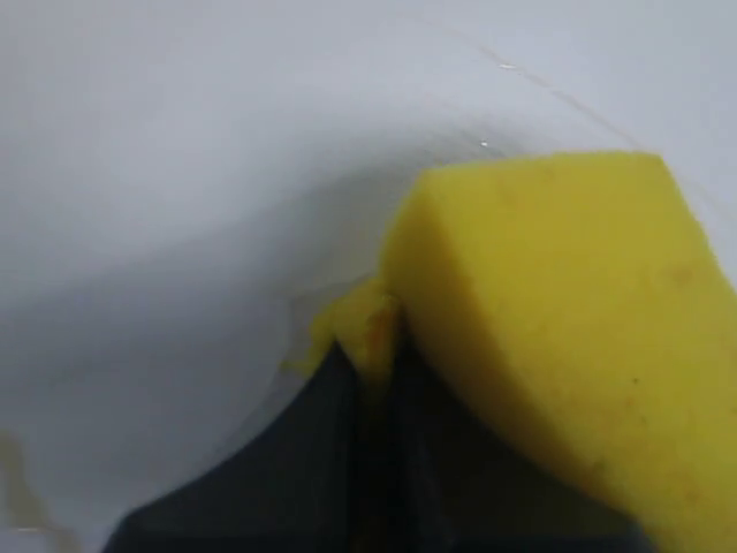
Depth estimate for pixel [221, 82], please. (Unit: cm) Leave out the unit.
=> 13.5
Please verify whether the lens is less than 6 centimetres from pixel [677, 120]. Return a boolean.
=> false
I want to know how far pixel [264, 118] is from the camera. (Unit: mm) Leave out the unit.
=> 135
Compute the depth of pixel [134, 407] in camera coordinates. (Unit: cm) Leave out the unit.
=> 12.6
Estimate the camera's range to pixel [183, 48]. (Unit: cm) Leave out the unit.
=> 13.4
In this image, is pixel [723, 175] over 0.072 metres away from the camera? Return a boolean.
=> true
